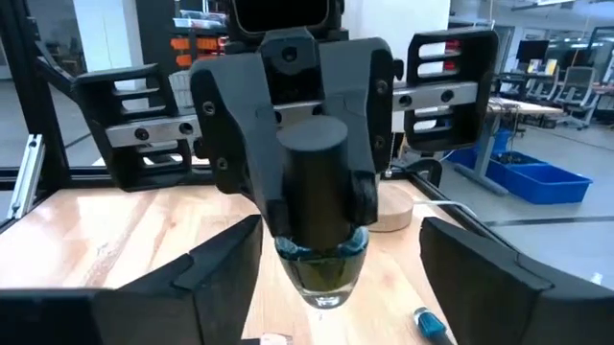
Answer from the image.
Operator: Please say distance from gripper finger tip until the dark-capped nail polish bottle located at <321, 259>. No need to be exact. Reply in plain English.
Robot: The dark-capped nail polish bottle located at <321, 259> sits 0.03 m from the gripper's fingertips.
